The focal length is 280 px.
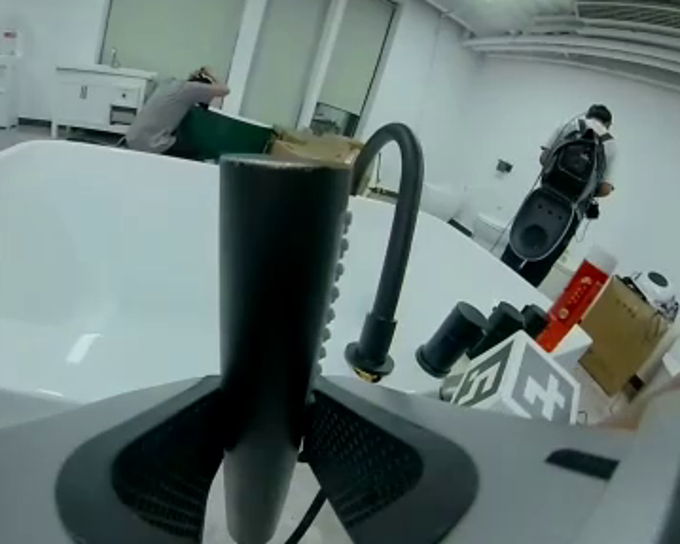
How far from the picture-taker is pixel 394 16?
296.8 cm

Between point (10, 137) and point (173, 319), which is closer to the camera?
point (173, 319)

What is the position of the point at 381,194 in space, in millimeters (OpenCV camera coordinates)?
(644, -1136, 4253)

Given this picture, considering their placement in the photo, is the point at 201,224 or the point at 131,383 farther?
the point at 201,224

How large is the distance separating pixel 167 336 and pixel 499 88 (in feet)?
15.21

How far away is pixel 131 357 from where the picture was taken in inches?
24.15

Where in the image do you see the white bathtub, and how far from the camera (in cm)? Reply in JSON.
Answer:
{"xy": [12, 279], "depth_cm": 35.4}

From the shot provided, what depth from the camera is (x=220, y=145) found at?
255.1cm

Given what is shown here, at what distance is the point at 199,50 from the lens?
7.828ft

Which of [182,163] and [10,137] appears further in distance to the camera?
[10,137]

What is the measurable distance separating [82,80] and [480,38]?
479.1cm

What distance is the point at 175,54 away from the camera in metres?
2.29

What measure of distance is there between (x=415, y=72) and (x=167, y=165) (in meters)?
3.92

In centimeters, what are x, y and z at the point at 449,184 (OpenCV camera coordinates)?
(157.9, -117.9, 398.1)

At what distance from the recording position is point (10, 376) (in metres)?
0.32

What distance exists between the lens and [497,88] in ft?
11.23

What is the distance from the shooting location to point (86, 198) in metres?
0.57

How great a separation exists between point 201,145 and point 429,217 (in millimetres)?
2355
